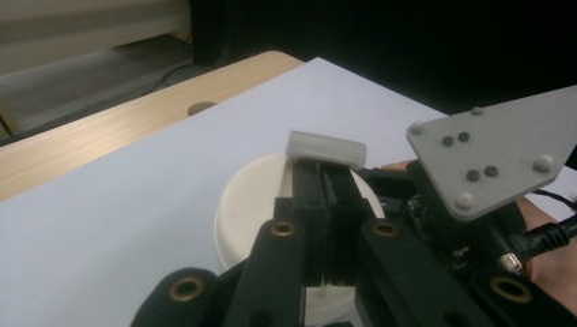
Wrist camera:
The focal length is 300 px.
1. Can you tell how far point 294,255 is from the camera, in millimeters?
63 mm.
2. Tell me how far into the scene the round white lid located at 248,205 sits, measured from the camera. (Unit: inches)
5.3 in.
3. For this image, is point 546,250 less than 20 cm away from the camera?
Yes.
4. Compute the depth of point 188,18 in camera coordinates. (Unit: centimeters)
162.9 cm.
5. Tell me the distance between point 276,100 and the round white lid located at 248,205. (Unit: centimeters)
30.6 cm.
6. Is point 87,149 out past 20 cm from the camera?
Yes.
